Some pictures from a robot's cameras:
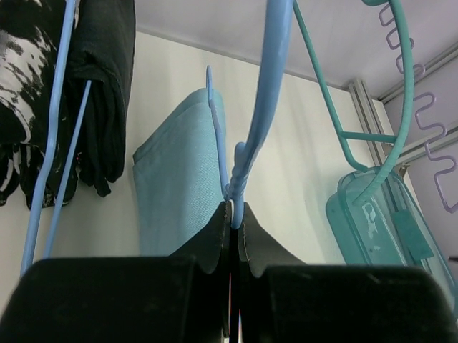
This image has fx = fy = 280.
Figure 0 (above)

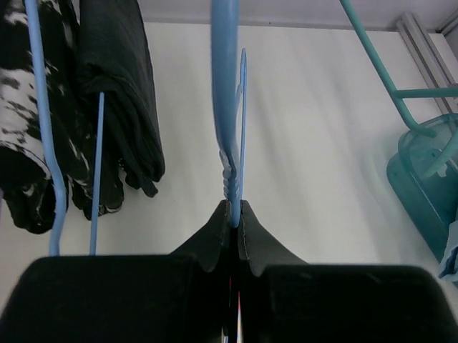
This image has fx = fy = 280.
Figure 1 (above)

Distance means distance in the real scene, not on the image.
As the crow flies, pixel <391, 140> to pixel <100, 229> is 24 inches.
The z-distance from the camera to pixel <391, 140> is 25 inches.
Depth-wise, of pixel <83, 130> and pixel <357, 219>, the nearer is pixel <83, 130>.
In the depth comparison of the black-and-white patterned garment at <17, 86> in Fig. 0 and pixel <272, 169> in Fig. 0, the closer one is the black-and-white patterned garment at <17, 86> in Fig. 0.
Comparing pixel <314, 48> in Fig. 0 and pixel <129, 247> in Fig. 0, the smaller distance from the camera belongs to pixel <129, 247> in Fig. 0.
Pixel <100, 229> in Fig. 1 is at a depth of 17 inches.
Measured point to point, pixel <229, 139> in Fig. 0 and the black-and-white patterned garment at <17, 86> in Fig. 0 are 19 inches apart.
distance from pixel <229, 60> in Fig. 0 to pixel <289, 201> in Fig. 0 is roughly 16 inches
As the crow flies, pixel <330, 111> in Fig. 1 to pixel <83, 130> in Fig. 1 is 21 inches.
